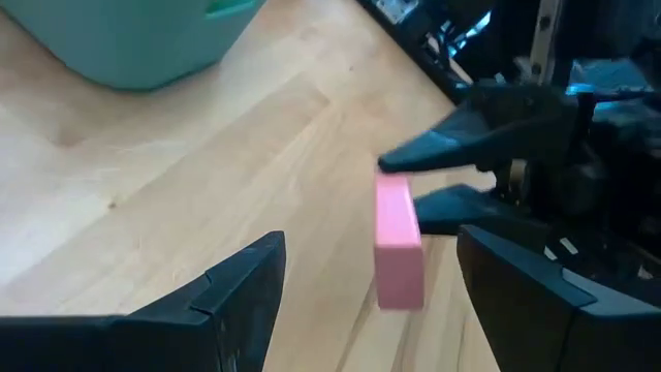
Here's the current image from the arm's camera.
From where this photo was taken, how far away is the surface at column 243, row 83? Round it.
33 cm.
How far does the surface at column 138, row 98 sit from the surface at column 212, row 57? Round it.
7 cm.
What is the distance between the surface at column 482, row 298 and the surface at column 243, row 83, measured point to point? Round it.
30 cm.
